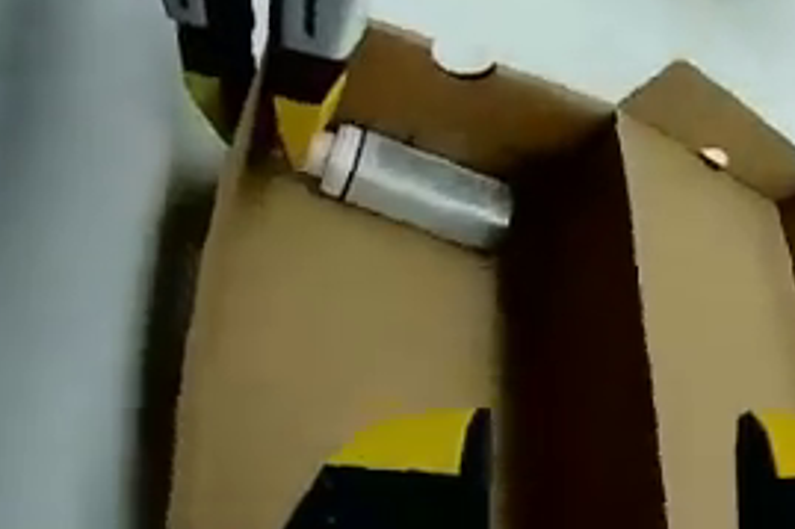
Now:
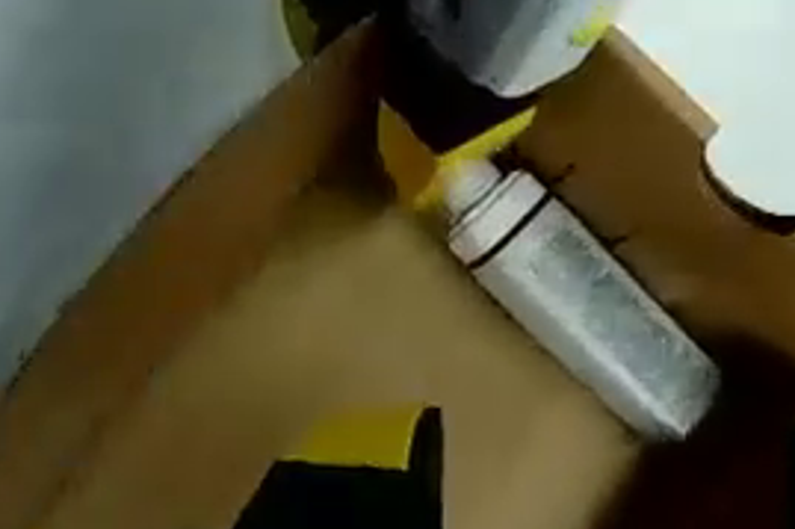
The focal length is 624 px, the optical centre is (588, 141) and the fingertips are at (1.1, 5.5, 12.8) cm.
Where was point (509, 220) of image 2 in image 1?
[350, 157]
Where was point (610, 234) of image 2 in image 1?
[405, 136]
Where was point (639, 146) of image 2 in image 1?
[400, 72]
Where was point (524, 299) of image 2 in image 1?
[380, 197]
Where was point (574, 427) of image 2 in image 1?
[444, 268]
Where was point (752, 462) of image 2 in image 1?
[570, 227]
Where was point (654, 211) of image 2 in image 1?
[420, 105]
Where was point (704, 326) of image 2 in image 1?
[482, 160]
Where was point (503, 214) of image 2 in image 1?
[346, 155]
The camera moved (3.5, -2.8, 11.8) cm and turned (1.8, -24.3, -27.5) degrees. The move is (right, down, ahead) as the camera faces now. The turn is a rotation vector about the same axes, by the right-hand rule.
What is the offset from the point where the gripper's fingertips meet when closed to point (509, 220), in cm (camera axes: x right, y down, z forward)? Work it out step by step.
In image 1: (350, 157)
Lens distortion: too large to triangulate
Estimated depth ~ 16.4 cm
Right of the camera = (x - centre x) * depth / focal length = (509 - 588) * 16.4 / 624 = -2.1 cm
Down from the camera = (y - centre y) * depth / focal length = (220 - 141) * 16.4 / 624 = 2.1 cm
From the fingertips = (right, down, depth) - fingertips = (-2.1, 2.1, 16.4) - (1.1, 5.5, 12.8) = (-3.2, -3.4, 3.6) cm
Would closing now pinch that exact spot? no
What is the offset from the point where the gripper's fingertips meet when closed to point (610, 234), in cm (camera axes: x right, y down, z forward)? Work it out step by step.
In image 1: (405, 136)
Lens distortion: small
Corrected for the turn = (405, 136) rotated by (-1.8, 24.3, 27.5) degrees = (683, 136)
Disparity in y = 136 - 234 = -98 px
Pixels from centre = 136 - 141 = -5 px
Depth = (focal length * move down - pixels from centre * move ahead) / disparity = (624 * (-2.8) - (-5) * 11.8) / (-98) = (-1747.2 - (-59)) / (-98) = -1688.2 / (-98) = 17.2 cm
Right of the camera = (x - centre x) * depth / focal length = (610 - 588) * 17.2 / 624 = 0.6 cm
Down from the camera = (y - centre y) * depth / focal length = (234 - 141) * 17.2 / 624 = 2.6 cm
From the fingertips = (right, down, depth) - fingertips = (0.6, 2.6, 17.2) - (1.1, 5.5, 12.8) = (-0.5, -2.9, 4.4) cm
Would closing now pinch that exact spot? no
